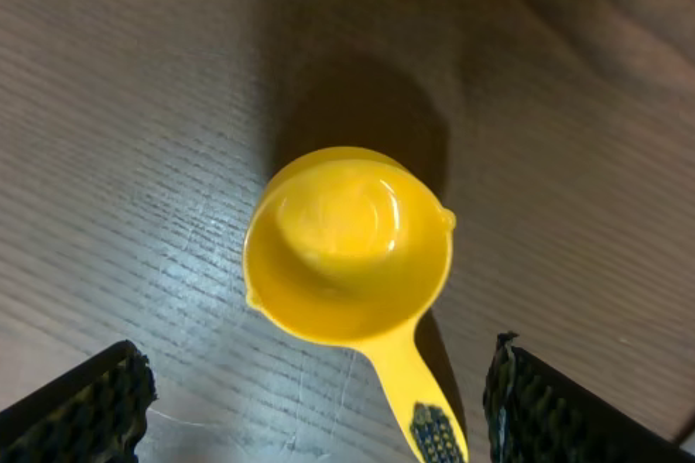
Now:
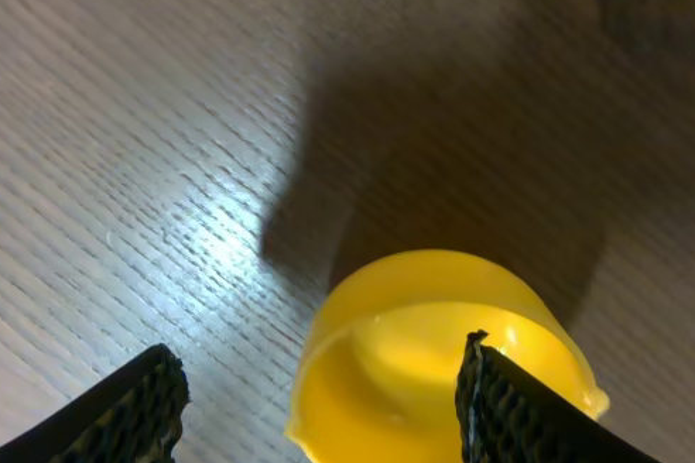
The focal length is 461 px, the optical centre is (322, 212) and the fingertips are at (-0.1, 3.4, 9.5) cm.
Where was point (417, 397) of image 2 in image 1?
[344, 274]
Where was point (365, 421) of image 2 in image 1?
[310, 292]
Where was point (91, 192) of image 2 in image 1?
[66, 180]
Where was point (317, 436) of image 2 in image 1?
[272, 303]
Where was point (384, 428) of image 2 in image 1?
[326, 301]
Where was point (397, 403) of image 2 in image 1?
[329, 279]
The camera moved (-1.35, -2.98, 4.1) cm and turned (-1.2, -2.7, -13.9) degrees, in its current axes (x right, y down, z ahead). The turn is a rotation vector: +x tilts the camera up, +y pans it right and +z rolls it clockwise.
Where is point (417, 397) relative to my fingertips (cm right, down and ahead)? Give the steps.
Same point in image 1: (344, 274)
Lens distortion: small
With the camera's turn undone = (344, 274) rotated by (1.2, 2.7, 13.9) degrees = (351, 271)
Shift in y = 271 - 397 = -126 px
Pixels from centre = 271 - 212 = 59 px
Depth = (focal length × move down - pixels from centre × move ahead) / shift = (461 × (-2.98) - 59 × 4.1) / (-126) = (-1373.78 - 241.9) / (-126) = -1615.68 / (-126) = 12.8 cm
Right of the camera = (x - centre x) × depth / focal length = (417 - 322) × 12.8 / 461 = 2.6 cm
Down from the camera = (y - centre y) × depth / focal length = (397 - 212) × 12.8 / 461 = 5.1 cm
Offset = (right, down, depth) - fingertips = (2.6, 5.1, 12.8) - (-0.1, 3.4, 9.5) = (2.7, 1.7, 3.3) cm
Is that point where the fingertips would close? no
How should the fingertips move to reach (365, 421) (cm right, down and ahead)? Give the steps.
Same point in image 1: (310, 292)
Lens distortion: small
With the camera's turn undone = (310, 292) rotated by (1.2, 2.7, 13.9) degrees = (314, 280)
Shift in y = 280 - 421 = -141 px
Pixels from centre = 280 - 212 = 68 px
Depth = (focal length × move down - pixels from centre × move ahead) / shift = (461 × (-2.98) - 68 × 4.1) / (-141) = (-1373.78 - 278.8) / (-141) = -1652.58 / (-141) = 11.7 cm
Right of the camera = (x - centre x) × depth / focal length = (365 - 322) × 11.7 / 461 = 1.1 cm
Down from the camera = (y - centre y) × depth / focal length = (421 - 212) × 11.7 / 461 = 5.3 cm
Offset = (right, down, depth) - fingertips = (1.1, 5.3, 11.7) - (-0.1, 3.4, 9.5) = (1.2, 1.9, 2.2) cm
Is that point where the fingertips would close? no
